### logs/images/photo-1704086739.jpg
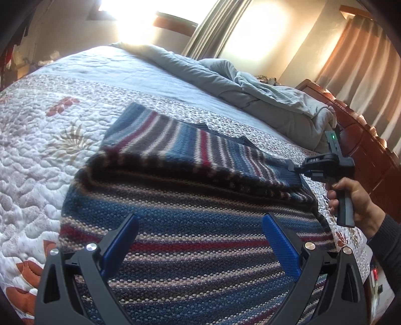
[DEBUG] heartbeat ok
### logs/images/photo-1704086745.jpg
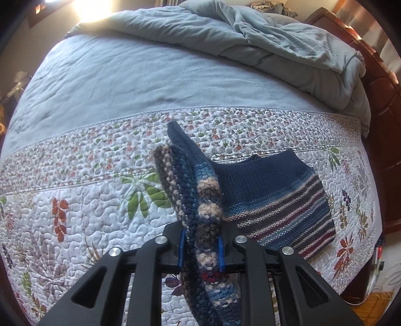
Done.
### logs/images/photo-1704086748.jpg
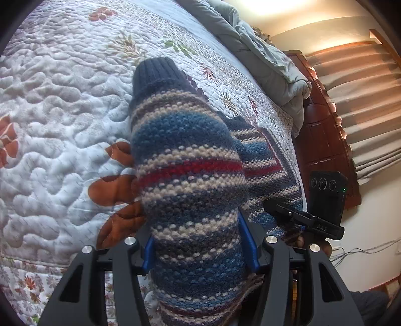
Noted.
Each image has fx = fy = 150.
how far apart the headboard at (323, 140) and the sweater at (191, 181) Straight line: 1.464m.
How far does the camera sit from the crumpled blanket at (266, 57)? It's about 0.678m away.
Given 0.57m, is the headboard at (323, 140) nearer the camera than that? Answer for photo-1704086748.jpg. Nope.
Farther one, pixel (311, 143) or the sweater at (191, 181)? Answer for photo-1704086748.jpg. I'd go with pixel (311, 143).
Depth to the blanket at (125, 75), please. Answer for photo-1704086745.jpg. Around 0.397m.
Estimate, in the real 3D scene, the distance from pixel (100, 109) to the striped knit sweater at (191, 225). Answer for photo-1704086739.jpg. It comes to 0.297m.
